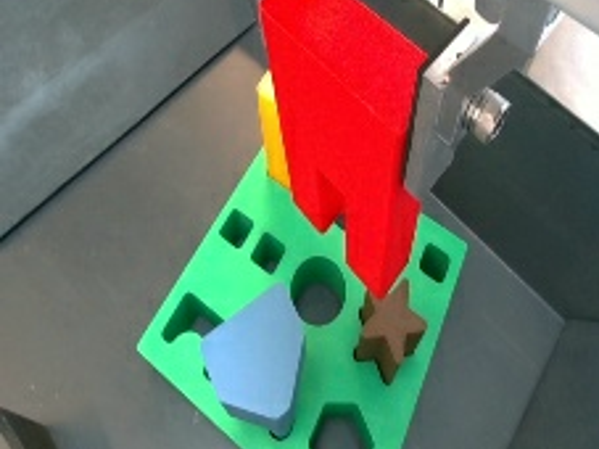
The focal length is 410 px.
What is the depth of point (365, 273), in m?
0.201
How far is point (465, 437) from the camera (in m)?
0.389
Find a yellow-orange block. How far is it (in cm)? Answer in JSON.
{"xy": [270, 125], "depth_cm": 38.3}
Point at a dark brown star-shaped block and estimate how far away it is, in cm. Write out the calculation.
Position in the image: (391, 331)
Edges: (363, 360), (408, 298)
Apparent span = sqrt((408 - 363)^2 + (360 - 298)^2) = 77 px
Actual span: about 6.1 cm
Distance from the camera = focal length * actual span / apparent span = 410 * 6.1 / 77 = 32.5 cm
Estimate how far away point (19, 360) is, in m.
0.403
